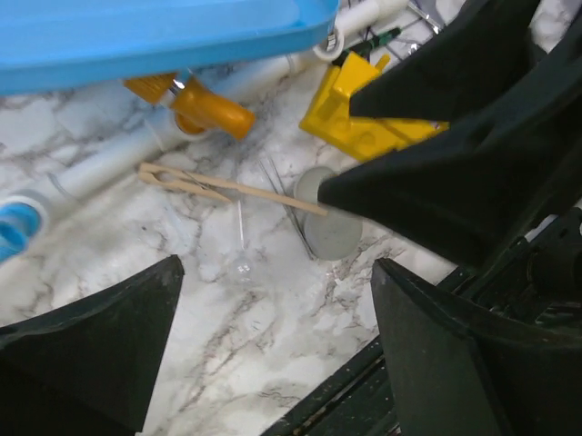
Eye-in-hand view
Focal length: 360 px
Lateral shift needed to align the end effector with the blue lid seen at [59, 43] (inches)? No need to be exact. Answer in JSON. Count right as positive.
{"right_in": -5}
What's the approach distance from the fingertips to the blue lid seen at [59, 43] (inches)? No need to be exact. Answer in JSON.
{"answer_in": 5}
